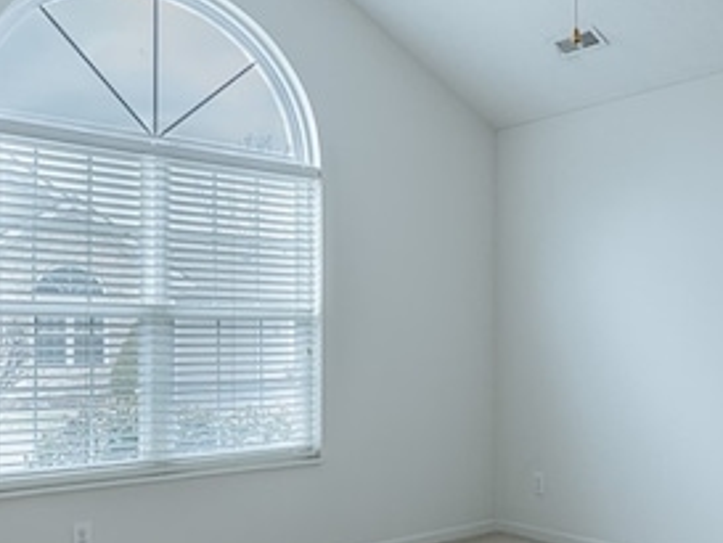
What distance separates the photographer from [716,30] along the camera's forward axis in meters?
3.80

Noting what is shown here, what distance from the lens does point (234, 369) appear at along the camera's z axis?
4.29 metres

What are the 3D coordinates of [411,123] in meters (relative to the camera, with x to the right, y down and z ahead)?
(0.29, -0.79, 4.90)

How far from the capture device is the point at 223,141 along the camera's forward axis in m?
4.36

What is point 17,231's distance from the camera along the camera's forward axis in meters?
3.79

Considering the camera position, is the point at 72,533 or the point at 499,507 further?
the point at 499,507

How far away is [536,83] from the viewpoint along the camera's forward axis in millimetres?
4666

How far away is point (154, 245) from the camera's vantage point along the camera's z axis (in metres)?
4.11

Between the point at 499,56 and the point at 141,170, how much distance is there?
72.5 inches

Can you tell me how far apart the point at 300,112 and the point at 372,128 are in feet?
1.27

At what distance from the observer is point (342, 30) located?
15.4ft

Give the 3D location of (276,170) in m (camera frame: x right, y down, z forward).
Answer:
(-0.38, -0.47, 4.45)

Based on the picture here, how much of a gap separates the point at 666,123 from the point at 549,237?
919mm

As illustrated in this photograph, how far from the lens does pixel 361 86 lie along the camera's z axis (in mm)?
4732

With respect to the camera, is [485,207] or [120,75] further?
[485,207]

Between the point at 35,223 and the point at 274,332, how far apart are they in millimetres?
1152

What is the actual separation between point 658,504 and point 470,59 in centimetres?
250

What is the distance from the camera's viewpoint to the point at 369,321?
4644 mm

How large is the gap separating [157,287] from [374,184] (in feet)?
4.17

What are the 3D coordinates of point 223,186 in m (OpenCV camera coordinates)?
(-0.62, -0.38, 4.33)
